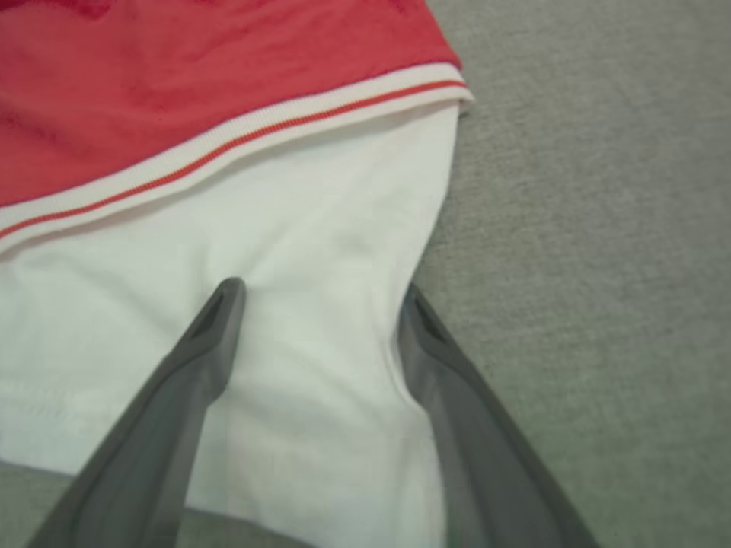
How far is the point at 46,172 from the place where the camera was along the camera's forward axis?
5.40 inches

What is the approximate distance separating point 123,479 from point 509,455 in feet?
0.21

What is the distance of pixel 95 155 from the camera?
14.0 centimetres

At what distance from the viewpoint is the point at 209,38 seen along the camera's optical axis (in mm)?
157

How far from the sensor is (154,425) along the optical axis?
61mm

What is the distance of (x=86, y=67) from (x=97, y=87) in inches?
0.67

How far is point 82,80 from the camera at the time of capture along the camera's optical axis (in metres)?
0.15

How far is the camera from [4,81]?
6.11 inches

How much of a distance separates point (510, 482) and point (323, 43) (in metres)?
0.16

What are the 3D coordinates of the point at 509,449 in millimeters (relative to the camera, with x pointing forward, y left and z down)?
(66, -24, 30)

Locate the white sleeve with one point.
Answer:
[140, 319]

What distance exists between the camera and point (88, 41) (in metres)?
0.16

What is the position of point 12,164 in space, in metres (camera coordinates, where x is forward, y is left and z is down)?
(0.139, 0.151, -0.047)

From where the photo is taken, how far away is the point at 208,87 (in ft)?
0.48
